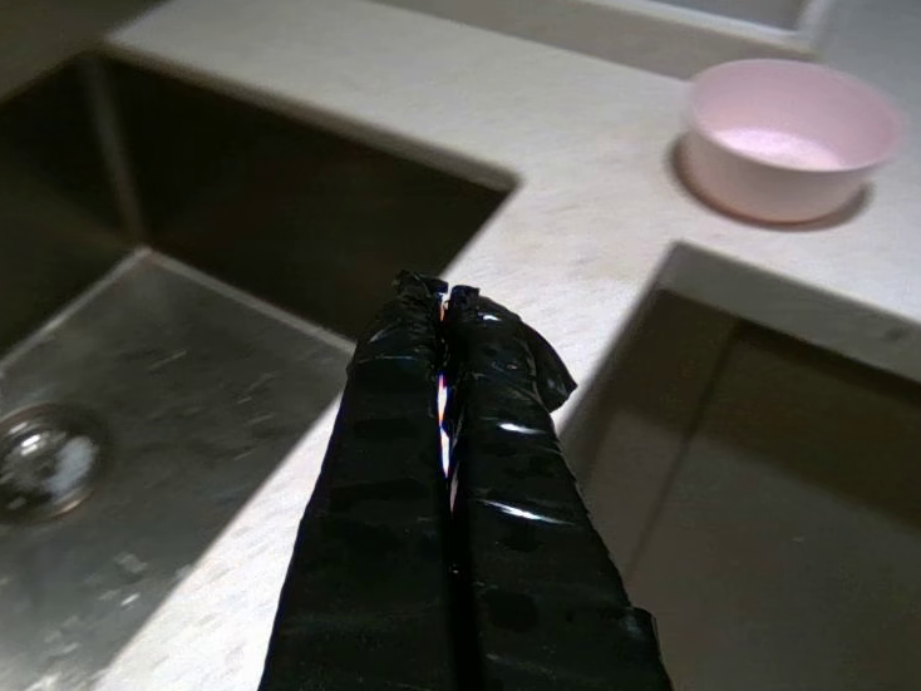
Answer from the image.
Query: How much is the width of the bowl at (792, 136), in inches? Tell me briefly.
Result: Side to side, the width of the bowl at (792, 136) is about 4.6 inches.
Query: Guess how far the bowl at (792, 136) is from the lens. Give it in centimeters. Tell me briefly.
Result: Looking through the camera, the bowl at (792, 136) is about 53.6 centimeters away.
